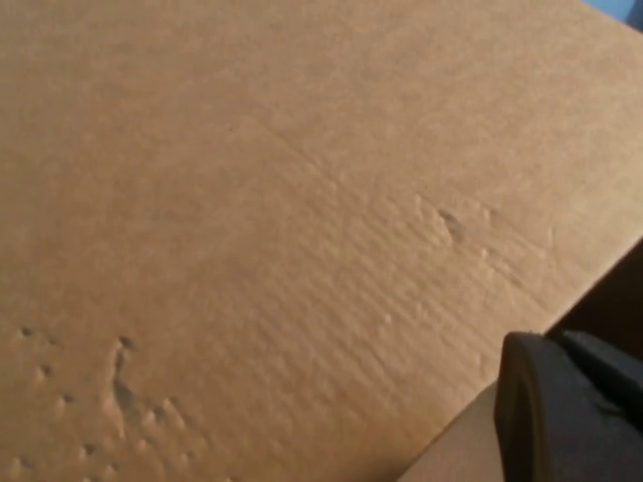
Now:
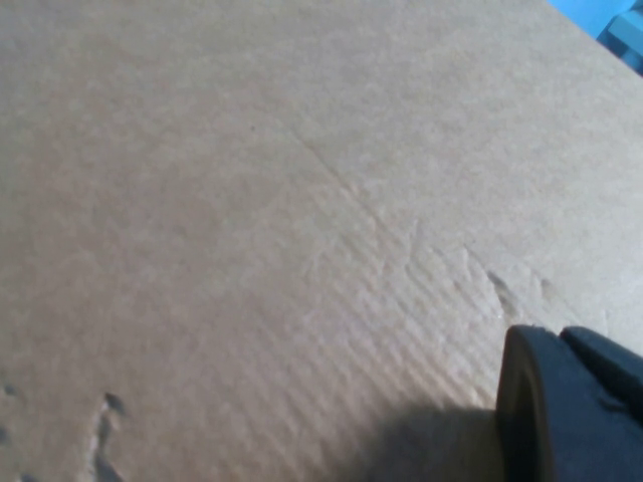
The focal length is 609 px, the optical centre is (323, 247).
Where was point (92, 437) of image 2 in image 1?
[111, 366]
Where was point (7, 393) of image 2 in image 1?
[51, 343]
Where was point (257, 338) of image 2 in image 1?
[234, 287]
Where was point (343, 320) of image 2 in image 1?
[305, 265]
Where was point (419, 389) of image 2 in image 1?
[370, 308]
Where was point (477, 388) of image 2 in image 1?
[422, 302]
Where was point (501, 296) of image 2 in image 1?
[451, 228]
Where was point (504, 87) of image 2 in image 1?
[463, 51]
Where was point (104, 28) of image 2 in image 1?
[109, 75]
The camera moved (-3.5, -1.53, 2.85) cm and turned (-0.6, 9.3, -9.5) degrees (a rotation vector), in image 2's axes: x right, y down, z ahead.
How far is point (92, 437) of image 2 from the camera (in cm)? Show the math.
In image 1: (111, 366)
Lens distortion: small
Without the rotation = (111, 366) rotated by (0.6, -9.3, 9.5) degrees = (-25, 320)
Shift in x = -25 - 92 = -117 px
Pixels from centre = -25 - 323 = -348 px
Depth = (focal length * move right - pixels from centre * move ahead) / shift = (609 * (-3.5) - (-348) * 2.85) / (-117) = (-2131.5 - (-991.8)) / (-117) = -1139.7 / (-117) = 9.7 cm
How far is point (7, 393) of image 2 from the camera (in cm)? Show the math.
In image 1: (51, 343)
Lens distortion: small
Without the rotation = (51, 343) rotated by (0.6, -9.3, 9.5) degrees = (-91, 286)
Shift in y = 286 - 393 = -107 px
Pixels from centre = 286 - 247 = 39 px
Depth = (focal length * move down - pixels from centre * move ahead) / shift = (609 * (-1.53) - 39 * 2.85) / (-107) = (-931.77 - 111.15) / (-107) = -1042.92 / (-107) = 9.7 cm
